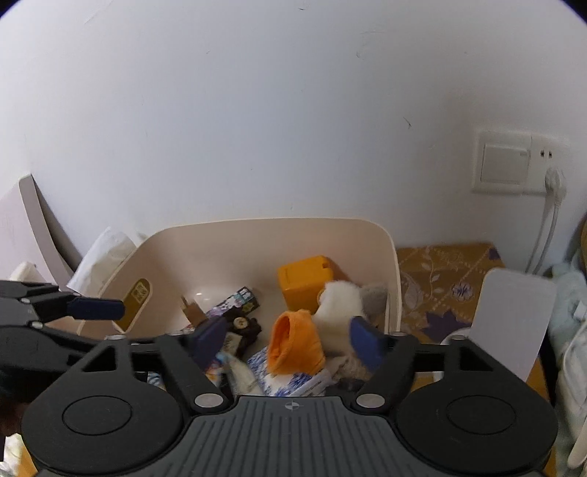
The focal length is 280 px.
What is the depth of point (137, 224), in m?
0.449
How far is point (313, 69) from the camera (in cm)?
24.3
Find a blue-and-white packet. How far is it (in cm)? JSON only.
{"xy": [294, 378], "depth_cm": 18.6}
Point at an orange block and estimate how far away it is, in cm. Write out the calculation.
Pixel: (306, 281)
Opposite edges: (283, 293), (335, 279)
Size in pixels = √((335 − 283)² + (293 − 279)²) = 54 px
Real size ≈ 5.1 cm
Depth = focal length × real size / size in pixels = 280 × 5.1 / 54 = 26.4 cm
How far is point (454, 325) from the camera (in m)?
0.268
